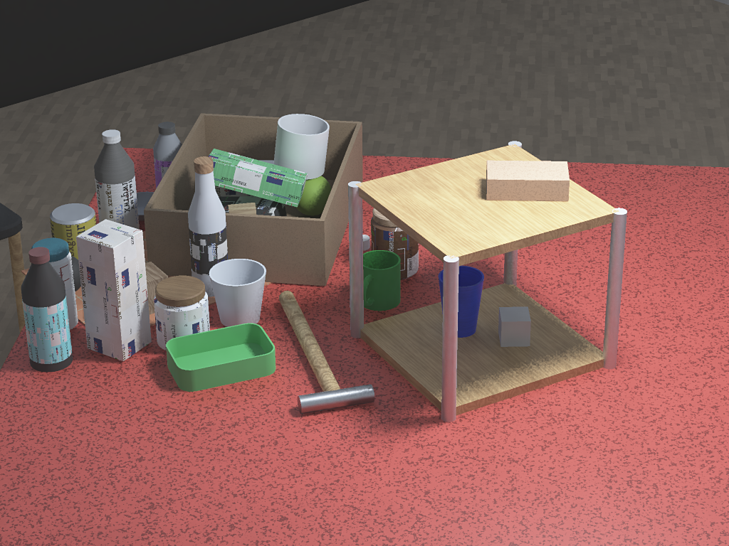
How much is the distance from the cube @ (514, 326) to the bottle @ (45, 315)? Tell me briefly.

distance from the cube @ (514, 326) to the bottle @ (45, 315) is roughly 0.71 m

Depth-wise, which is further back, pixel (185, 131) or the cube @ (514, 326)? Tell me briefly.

Of pixel (185, 131) and the cube @ (514, 326), the more remote from the camera is pixel (185, 131).

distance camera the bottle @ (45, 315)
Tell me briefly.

The bottle @ (45, 315) is at a depth of 2.56 m.

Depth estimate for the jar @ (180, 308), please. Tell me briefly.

The z-distance from the camera to the jar @ (180, 308) is 2.61 m.

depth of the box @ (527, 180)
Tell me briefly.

In camera coordinates, the box @ (527, 180) has a depth of 2.50 m.

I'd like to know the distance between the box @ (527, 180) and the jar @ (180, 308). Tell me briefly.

Taking depth into account, the box @ (527, 180) and the jar @ (180, 308) are 0.56 m apart.

